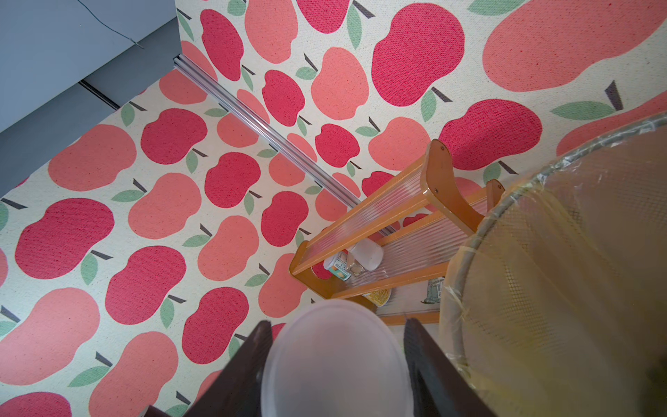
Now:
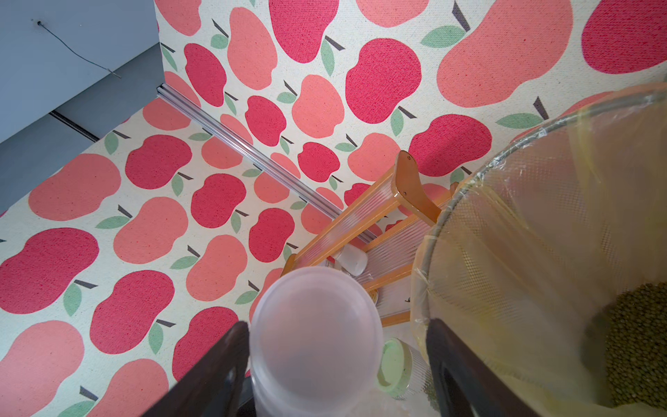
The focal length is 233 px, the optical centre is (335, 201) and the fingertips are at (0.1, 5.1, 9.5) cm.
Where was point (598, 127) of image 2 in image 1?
out of view
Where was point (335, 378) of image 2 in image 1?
out of view
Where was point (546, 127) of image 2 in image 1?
[655, 119]
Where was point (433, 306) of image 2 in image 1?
[466, 336]
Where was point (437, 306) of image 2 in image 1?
[471, 336]
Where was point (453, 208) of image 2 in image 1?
[500, 216]
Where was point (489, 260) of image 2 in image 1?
[538, 283]
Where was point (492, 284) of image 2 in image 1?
[537, 310]
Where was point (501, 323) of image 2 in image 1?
[548, 360]
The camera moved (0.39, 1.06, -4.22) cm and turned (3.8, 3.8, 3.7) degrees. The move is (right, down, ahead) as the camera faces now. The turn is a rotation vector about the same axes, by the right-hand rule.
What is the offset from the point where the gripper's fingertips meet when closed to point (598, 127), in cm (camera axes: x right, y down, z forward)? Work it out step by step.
Same point in image 1: out of view, so can't triangulate
Depth ≈ 19.7 cm
Right of the camera ≈ 22.3 cm
Down from the camera ≈ -5.8 cm
Offset = (right, down, depth) − fingertips = (22.3, -5.8, 19.7) − (0.1, 5.1, 9.5) = (22.2, -10.9, 10.2) cm
Between the fingers? no
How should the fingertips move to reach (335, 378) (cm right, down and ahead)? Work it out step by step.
Same point in image 1: out of view, so can't triangulate
Depth ≈ 8.4 cm
Right of the camera ≈ 0.0 cm
Down from the camera ≈ 6.0 cm
Offset = (right, down, depth) − fingertips = (0.0, 6.0, 8.4) − (0.1, 5.1, 9.5) = (-0.1, 0.9, -1.1) cm
Between the fingers? yes
